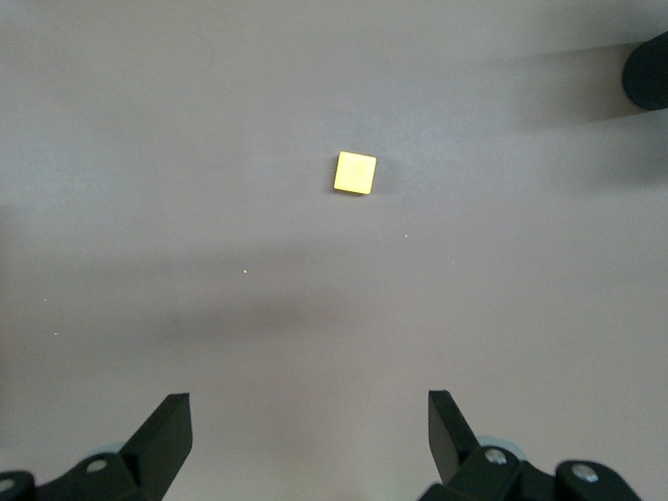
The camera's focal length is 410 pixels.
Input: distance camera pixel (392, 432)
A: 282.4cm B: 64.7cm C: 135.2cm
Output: B
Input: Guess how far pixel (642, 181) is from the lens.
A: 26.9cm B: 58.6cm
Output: B
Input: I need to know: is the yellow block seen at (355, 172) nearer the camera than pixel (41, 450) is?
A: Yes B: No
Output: A
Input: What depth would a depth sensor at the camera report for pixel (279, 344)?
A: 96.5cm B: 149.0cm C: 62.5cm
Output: C
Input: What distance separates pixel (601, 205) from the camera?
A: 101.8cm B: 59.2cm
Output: B
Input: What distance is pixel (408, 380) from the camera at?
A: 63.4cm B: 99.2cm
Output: A
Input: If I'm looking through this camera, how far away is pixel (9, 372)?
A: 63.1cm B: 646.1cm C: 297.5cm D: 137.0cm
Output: A
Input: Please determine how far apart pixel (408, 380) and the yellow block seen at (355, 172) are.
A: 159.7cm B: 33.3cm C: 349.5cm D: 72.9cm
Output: B
